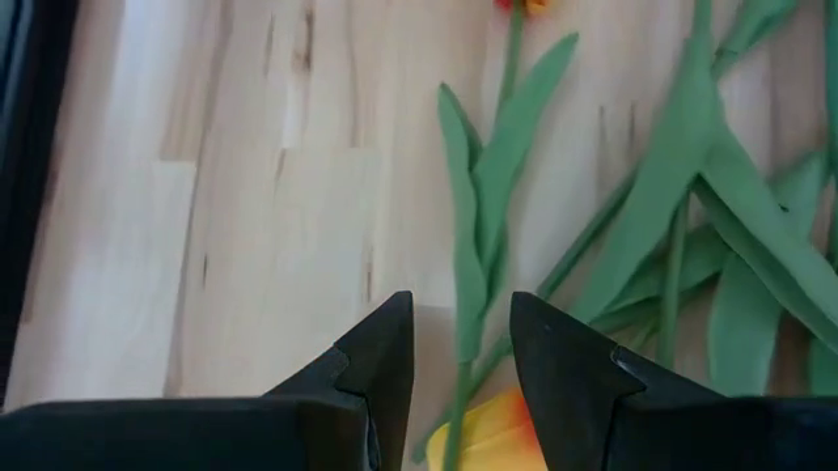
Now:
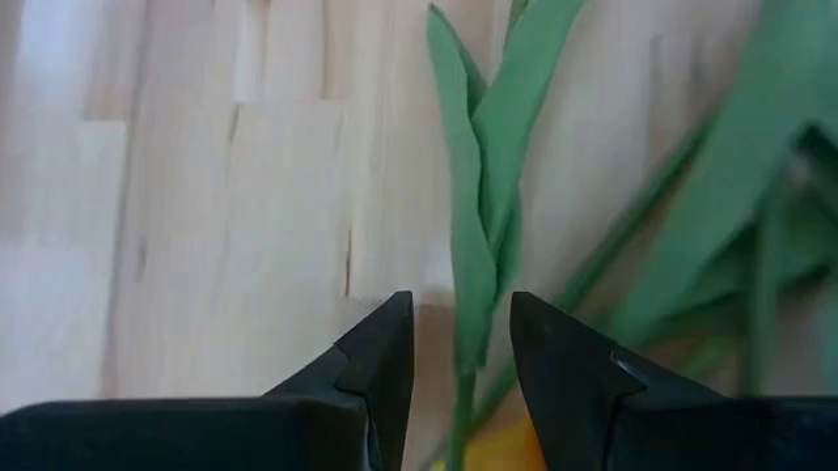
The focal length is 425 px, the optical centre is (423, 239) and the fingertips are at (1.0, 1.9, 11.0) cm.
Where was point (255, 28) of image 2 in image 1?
[299, 92]
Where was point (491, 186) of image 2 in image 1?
[484, 223]
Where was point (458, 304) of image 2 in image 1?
[457, 311]
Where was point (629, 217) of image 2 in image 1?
[580, 242]
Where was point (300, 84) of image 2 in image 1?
[334, 136]
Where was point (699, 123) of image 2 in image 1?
[632, 173]
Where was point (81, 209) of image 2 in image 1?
[155, 232]
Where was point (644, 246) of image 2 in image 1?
[594, 265]
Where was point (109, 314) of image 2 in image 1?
[176, 316]
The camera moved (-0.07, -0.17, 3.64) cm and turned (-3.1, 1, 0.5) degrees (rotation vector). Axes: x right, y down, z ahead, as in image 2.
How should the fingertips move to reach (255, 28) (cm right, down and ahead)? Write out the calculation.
Match in image 1: (299, 92)
Lens distortion: small
Corrected for the turn = (299, 92) rotated by (3.1, -1, -0.5) degrees = (287, 66)
Disparity in y = 66 - 28 = 38 px
Pixels from centre = 66 - 239 = -173 px
Depth = (focal length · move down - pixels from centre · move ahead) / disparity = (425 · (-0.17) - (-173) · 3.64) / 38 = (-72.25 - (-629.72)) / 38 = 557.47 / 38 = 14.7 cm
Right of the camera = (x - centre x) · depth / focal length = (255 - 423) · 14.7 / 425 = -5.8 cm
Down from the camera = (y - centre y) · depth / focal length = (28 - 239) · 14.7 / 425 = -7.3 cm
From the fingertips = (right, down, depth) - fingertips = (-5.8, -7.3, 14.7) - (1.0, 1.9, 11.0) = (-6.8, -9.2, 3.7) cm
Between the fingers? no
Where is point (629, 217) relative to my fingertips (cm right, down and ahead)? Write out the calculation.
Match in image 1: (580, 242)
Lens distortion: small
Corrected for the turn = (580, 242) rotated by (3.1, -1, -0.5) degrees = (572, 218)
Disparity in x = 572 - 629 = -57 px
Pixels from centre = 572 - 423 = 149 px
Depth = (focal length · move right - pixels from centre · move ahead) / disparity = (425 · (-0.07) - 149 · 3.64) / (-57) = (-29.75 - 542.36) / (-57) = -572.11 / (-57) = 10.0 cm
Right of the camera = (x - centre x) · depth / focal length = (629 - 423) · 10.0 / 425 = 4.8 cm
Down from the camera = (y - centre y) · depth / focal length = (217 - 239) · 10.0 / 425 = -0.5 cm
From the fingertips = (right, down, depth) - fingertips = (4.8, -0.5, 10.0) - (1.0, 1.9, 11.0) = (3.8, -2.4, -1.0) cm
Between the fingers? no
